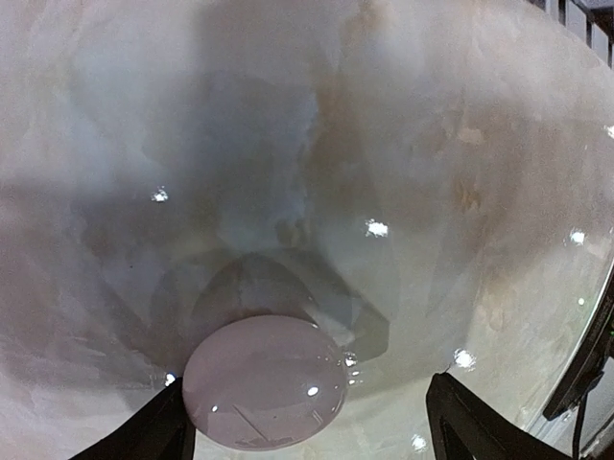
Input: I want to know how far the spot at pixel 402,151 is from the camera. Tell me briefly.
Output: Measured from the camera, the spot at pixel 402,151 is 3.4 inches away.
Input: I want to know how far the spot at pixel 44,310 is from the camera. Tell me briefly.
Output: Measured from the camera, the spot at pixel 44,310 is 2.9 inches away.
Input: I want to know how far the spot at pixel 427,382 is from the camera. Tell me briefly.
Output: Measured from the camera, the spot at pixel 427,382 is 4.9 inches away.
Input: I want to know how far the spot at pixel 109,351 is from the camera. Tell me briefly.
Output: Measured from the camera, the spot at pixel 109,351 is 3.3 inches away.
